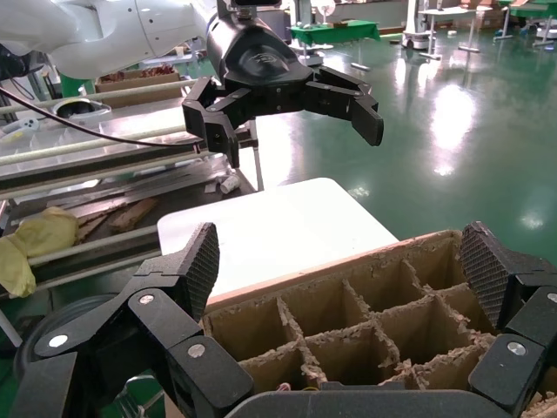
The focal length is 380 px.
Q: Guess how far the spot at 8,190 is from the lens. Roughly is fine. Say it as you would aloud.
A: One hundred twenty-eight centimetres.
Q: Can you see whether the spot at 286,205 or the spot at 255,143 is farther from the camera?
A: The spot at 255,143.
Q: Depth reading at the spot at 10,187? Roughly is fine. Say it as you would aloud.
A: One hundred twenty-nine centimetres.
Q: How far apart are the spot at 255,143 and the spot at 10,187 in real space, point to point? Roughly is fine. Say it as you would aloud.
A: Eighty-five centimetres.
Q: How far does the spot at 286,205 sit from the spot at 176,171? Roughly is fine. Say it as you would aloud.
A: One hundred thirteen centimetres.
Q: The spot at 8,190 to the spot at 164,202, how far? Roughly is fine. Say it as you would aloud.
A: Sixty-six centimetres.
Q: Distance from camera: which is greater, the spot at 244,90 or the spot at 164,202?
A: The spot at 164,202.
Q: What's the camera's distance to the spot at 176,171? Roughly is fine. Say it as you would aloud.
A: Two hundred nine centimetres.
